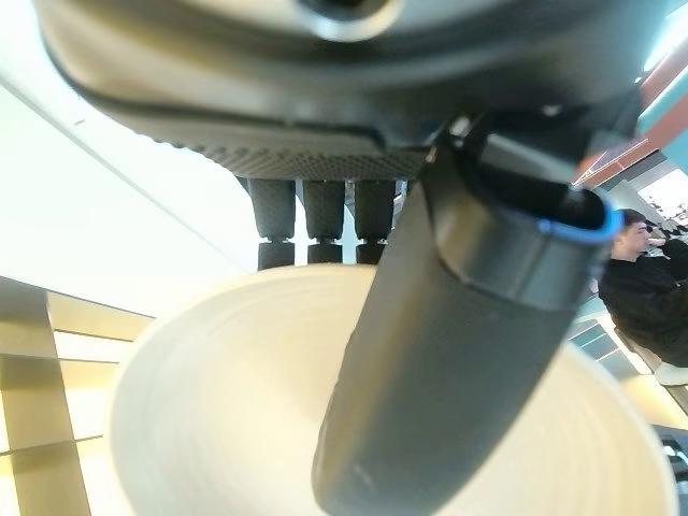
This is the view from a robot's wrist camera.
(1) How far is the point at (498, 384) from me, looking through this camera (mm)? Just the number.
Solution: 60
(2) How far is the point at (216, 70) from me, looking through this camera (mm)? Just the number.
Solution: 47
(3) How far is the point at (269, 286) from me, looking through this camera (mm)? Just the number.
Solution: 95
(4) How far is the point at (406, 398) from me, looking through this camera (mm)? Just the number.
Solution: 64
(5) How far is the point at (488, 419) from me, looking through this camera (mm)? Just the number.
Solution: 64
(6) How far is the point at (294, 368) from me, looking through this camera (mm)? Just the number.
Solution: 128
